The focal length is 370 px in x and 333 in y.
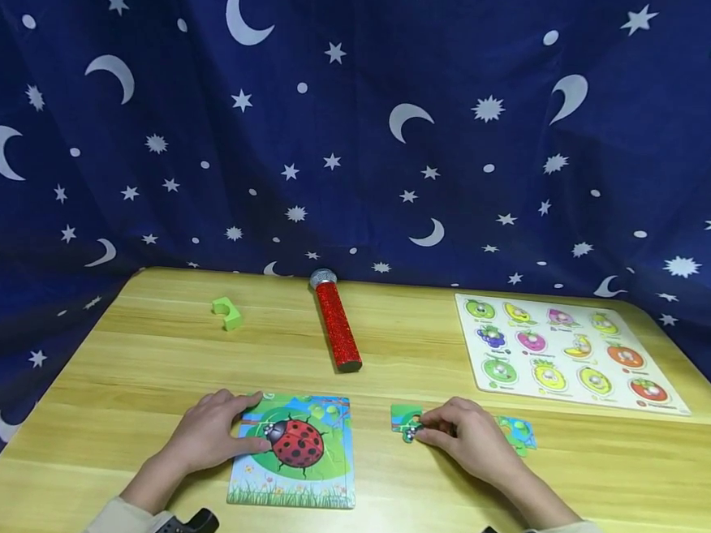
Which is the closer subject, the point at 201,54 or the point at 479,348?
the point at 201,54

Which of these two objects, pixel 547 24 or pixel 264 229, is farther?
pixel 264 229

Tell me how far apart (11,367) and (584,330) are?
87.9 cm

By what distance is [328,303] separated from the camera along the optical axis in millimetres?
653

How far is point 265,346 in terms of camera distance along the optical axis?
0.61 metres

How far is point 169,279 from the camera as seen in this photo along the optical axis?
70.9cm

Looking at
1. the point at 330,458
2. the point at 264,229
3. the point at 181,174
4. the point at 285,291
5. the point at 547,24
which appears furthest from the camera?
the point at 285,291

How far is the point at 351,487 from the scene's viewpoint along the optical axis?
455 mm

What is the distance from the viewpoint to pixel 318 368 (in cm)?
58.8

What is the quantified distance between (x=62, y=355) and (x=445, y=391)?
0.58m

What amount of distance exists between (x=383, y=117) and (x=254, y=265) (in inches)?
15.39

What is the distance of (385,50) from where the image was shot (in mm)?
455

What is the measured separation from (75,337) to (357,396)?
45.5 centimetres

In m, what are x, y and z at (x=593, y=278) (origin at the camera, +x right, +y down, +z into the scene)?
(0.431, 0.023, 0.747)

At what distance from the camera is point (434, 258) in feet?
2.39

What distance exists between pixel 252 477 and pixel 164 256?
0.47m

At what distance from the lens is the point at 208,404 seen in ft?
1.50

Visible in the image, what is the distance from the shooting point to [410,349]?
2.097 ft

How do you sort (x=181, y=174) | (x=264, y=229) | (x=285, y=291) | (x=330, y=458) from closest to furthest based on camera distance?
(x=330, y=458) → (x=181, y=174) → (x=264, y=229) → (x=285, y=291)

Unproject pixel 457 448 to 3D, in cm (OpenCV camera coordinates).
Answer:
(11.9, 23.9, 46.8)

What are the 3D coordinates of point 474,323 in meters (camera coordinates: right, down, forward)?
(0.208, 0.112, 0.700)

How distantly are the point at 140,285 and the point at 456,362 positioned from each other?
0.59 meters
